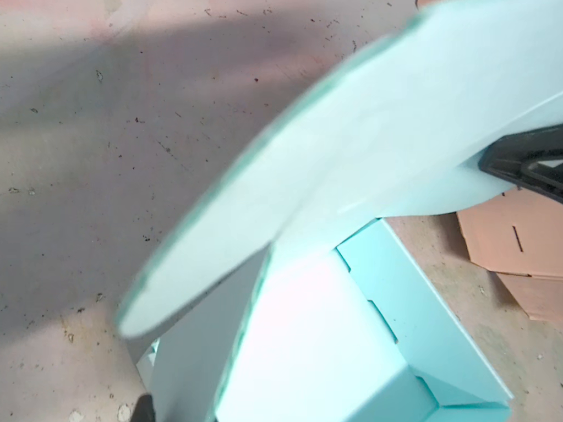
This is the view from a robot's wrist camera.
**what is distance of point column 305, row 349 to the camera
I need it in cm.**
23.1 centimeters

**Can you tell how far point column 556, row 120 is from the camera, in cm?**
17.8 centimeters

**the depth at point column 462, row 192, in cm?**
20.9 centimeters

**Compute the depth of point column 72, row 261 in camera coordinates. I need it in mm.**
174 millimeters

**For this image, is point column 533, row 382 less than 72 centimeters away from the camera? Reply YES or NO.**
YES

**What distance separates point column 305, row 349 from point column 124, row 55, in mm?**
208 millimeters

